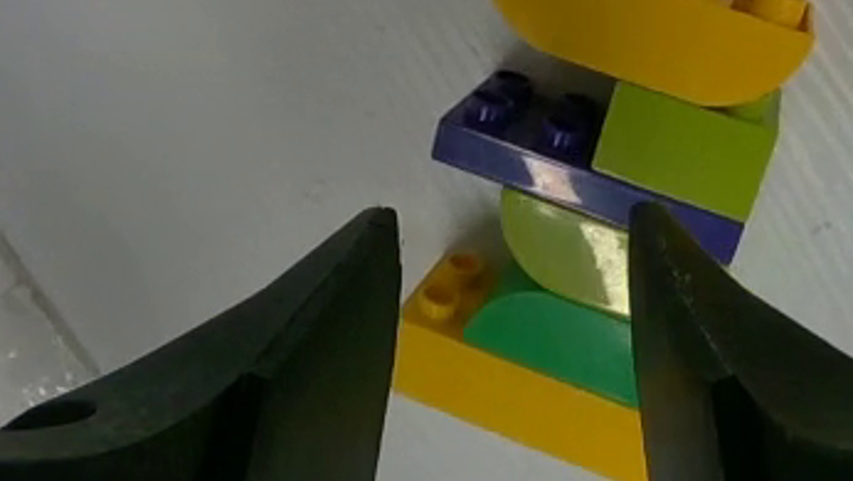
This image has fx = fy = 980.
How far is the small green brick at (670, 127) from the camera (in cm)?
18.1
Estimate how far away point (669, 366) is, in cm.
9.4
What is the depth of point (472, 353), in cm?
21.0
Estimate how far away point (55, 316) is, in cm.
27.6
